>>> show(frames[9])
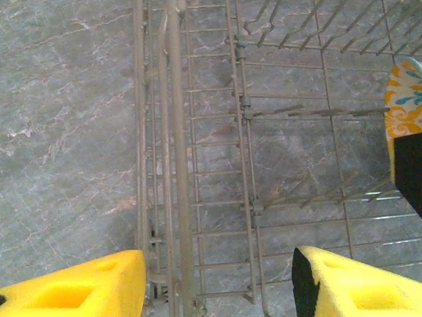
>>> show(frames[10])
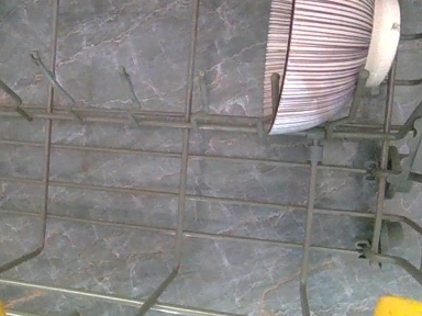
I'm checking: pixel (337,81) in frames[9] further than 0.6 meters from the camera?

No

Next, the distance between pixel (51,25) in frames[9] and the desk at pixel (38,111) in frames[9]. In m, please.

0.101 meters

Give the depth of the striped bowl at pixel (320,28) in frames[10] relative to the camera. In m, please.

0.187 meters

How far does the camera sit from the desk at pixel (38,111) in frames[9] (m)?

0.336 meters

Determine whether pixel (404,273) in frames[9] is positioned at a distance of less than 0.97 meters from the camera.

Yes

